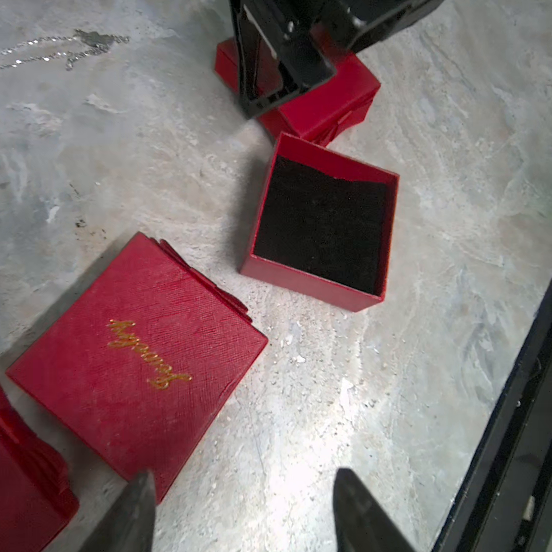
Q1. Set the gripper width for the red box at 141,362: how wide is it?
a: 2.7 centimetres b: 4.7 centimetres c: 1.6 centimetres d: 8.1 centimetres
A1. d

